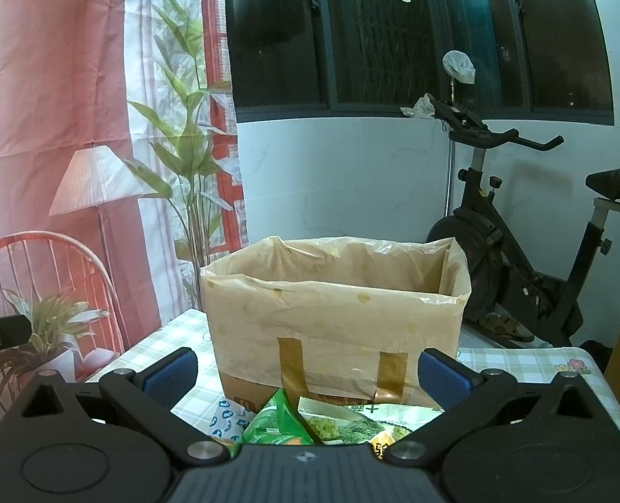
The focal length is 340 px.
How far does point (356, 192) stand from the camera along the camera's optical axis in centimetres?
148.9

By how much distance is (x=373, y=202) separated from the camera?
1533 millimetres

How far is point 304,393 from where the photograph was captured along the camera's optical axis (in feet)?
1.20

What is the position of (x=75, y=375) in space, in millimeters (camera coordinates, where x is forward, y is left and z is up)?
(541, 471, -243)

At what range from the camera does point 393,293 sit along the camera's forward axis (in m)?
0.30

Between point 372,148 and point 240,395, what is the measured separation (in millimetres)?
1300

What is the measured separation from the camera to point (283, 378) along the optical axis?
374 mm

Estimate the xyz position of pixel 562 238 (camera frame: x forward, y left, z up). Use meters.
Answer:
(1.141, -1.040, 0.064)

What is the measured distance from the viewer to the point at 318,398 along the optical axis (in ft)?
1.20

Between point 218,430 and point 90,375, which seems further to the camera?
point 90,375

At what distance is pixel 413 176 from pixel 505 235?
1.870 ft

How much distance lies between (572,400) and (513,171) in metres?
1.58

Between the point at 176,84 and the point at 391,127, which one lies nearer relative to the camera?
the point at 176,84

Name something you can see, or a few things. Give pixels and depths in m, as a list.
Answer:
- exercise bike (507, 244): 1.173 m
- box (331, 325): 0.328 m

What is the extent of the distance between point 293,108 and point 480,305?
3.846 feet

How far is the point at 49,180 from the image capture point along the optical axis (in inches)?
19.20

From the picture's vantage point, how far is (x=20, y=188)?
1.424 feet

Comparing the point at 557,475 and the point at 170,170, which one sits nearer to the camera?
the point at 557,475
